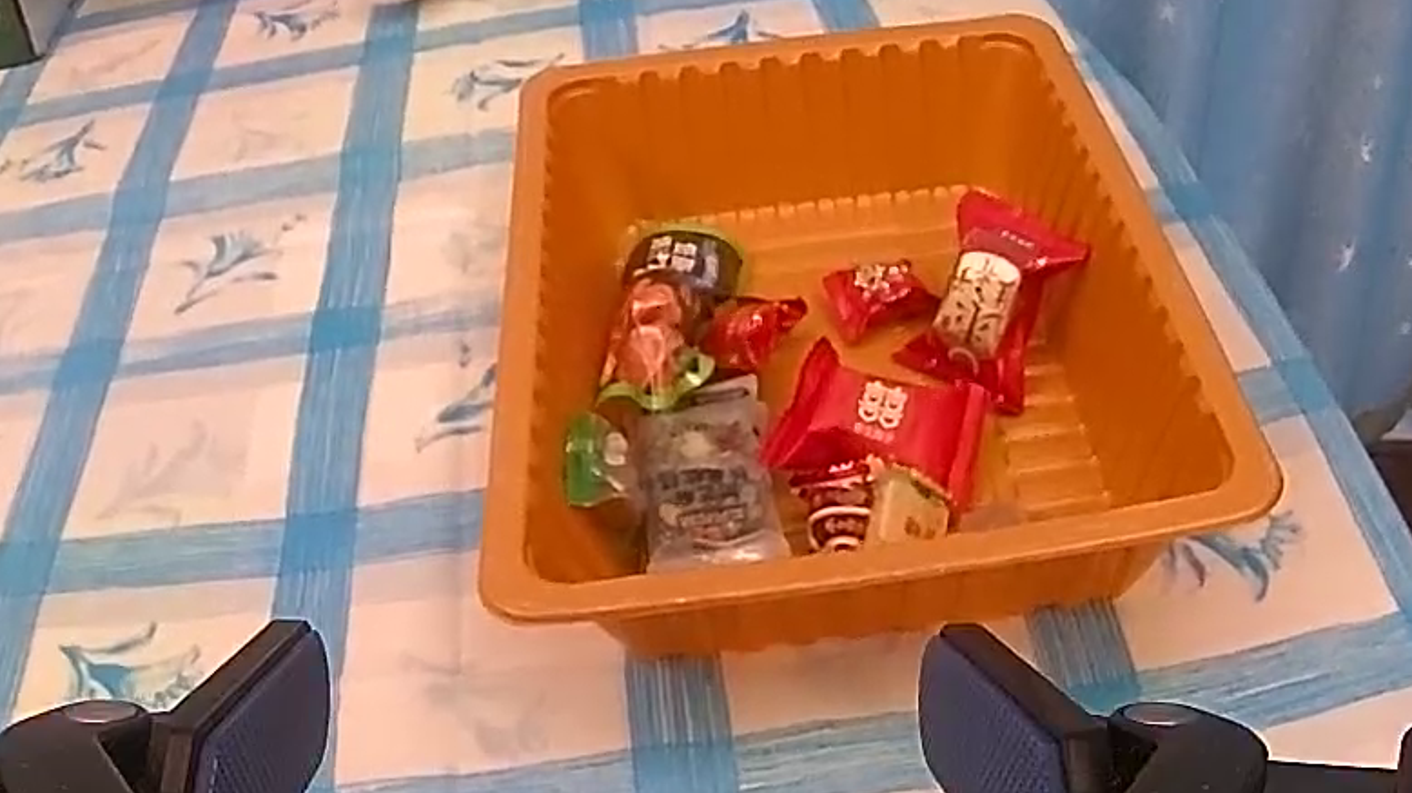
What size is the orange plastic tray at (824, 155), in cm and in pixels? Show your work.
Actual span: about 21.8 cm
Opposite edges: (499, 372), (1195, 299)
Apparent span = sqrt((1195 - 499)^2 + (372 - 299)^2) = 700 px
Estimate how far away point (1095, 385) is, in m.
0.444
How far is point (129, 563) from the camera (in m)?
0.463
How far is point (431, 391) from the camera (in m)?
0.512
